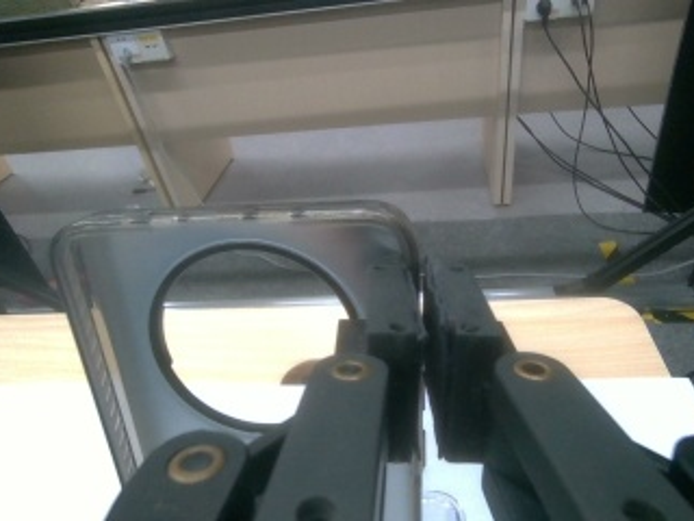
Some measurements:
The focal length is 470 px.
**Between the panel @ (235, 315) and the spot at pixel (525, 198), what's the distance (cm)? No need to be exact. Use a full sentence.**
The actual distance between the panel @ (235, 315) and the spot at pixel (525, 198) is close to 145 cm.

